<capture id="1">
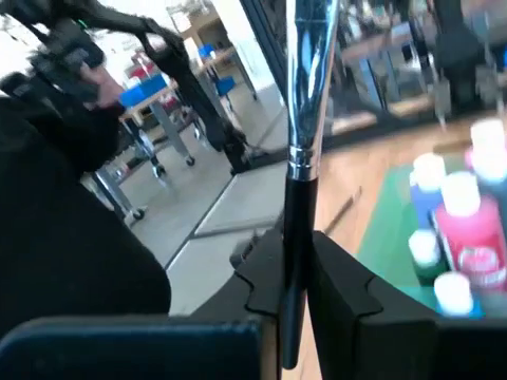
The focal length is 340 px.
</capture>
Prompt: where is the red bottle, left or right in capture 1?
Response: Right

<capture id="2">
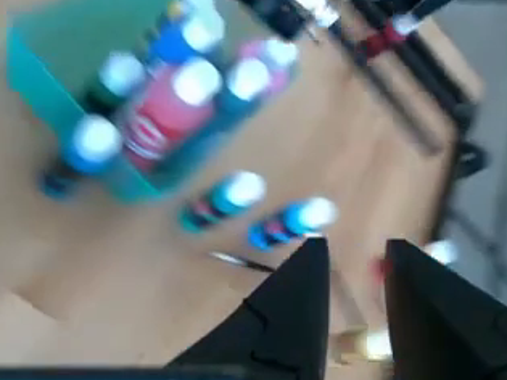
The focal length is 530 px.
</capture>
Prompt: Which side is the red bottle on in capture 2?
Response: Left

